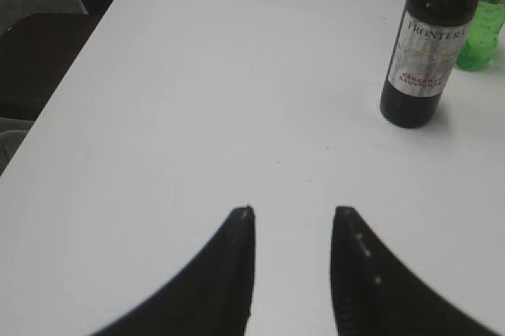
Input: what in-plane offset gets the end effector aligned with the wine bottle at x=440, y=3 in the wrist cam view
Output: right: 122 millimetres, up: 40 millimetres
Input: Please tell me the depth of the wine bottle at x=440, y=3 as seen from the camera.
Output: about 353 millimetres
